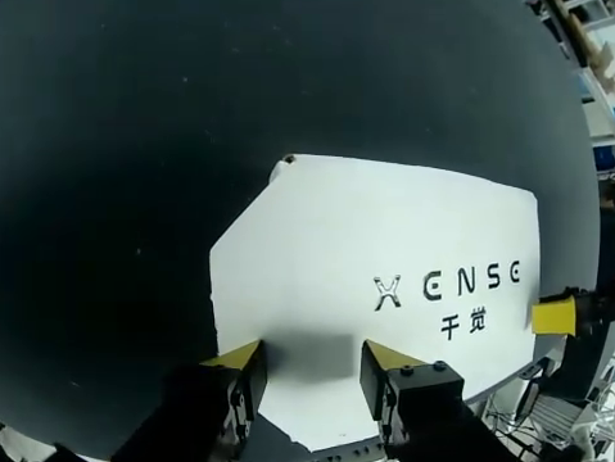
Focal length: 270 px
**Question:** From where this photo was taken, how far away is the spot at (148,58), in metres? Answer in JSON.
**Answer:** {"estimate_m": 0.127}

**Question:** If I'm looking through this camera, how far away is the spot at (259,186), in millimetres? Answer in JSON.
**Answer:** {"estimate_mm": 148}

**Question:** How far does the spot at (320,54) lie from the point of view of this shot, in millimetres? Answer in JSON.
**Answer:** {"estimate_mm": 157}

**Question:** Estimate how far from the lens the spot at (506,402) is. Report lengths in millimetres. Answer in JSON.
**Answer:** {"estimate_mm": 1008}

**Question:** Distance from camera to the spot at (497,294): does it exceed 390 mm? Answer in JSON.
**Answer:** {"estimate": false}

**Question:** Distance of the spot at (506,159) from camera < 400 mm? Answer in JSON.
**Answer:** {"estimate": true}

